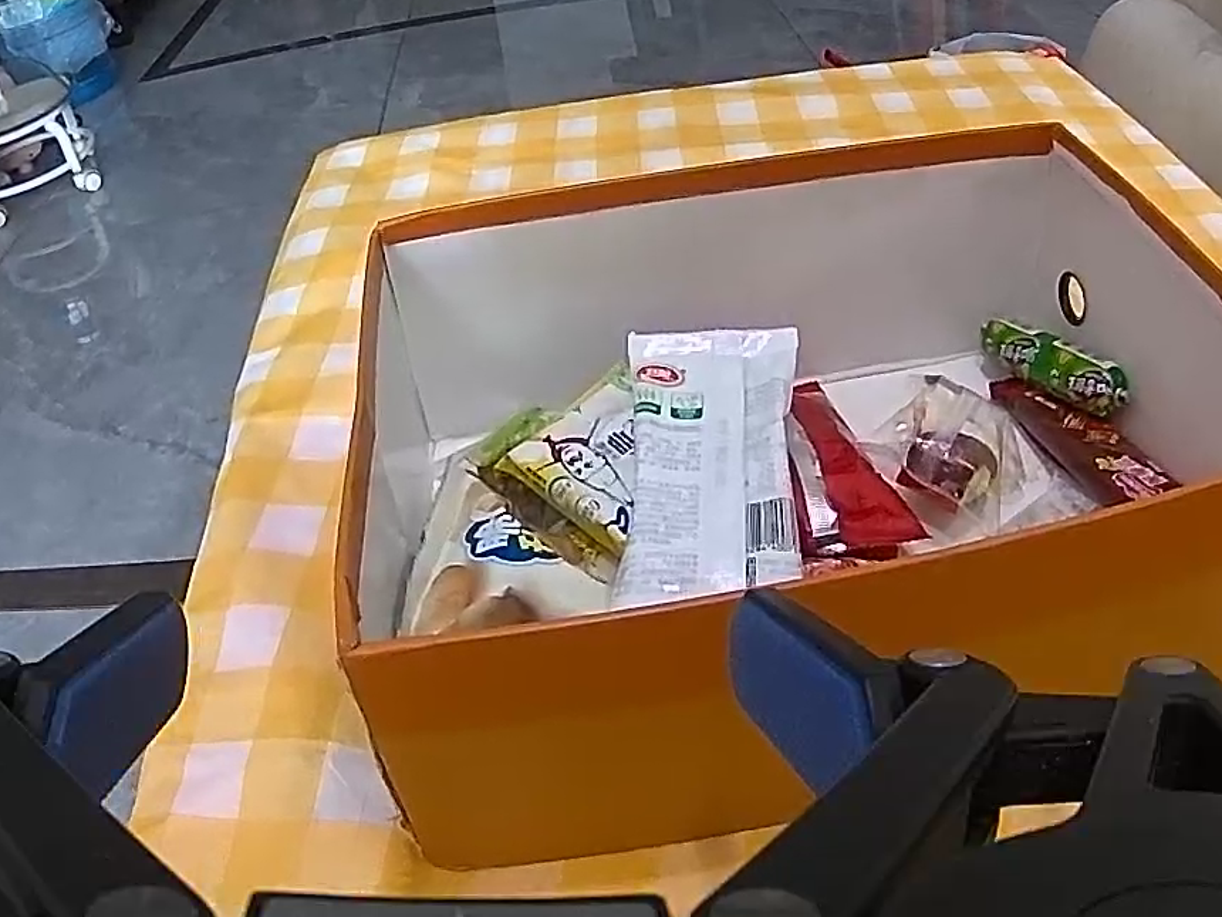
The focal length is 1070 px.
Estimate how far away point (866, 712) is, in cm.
9.7
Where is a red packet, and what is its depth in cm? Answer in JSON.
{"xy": [851, 492], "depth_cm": 35.4}
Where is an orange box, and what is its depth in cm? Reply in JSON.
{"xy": [633, 732], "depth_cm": 25.6}
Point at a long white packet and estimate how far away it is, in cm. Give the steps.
Position in the image: (699, 458)
Opposite edges: (634, 468), (789, 465)
Span in the image = √((789 − 634)² + (468 − 465)²) = 155 px
True span ≈ 5.1 cm
Distance = focal length × true span / span in the image = 1070 × 5.1 / 155 = 35.2 cm
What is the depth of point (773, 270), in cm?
41.6
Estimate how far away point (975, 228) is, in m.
0.405
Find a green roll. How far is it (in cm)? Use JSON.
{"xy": [1052, 363], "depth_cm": 38.2}
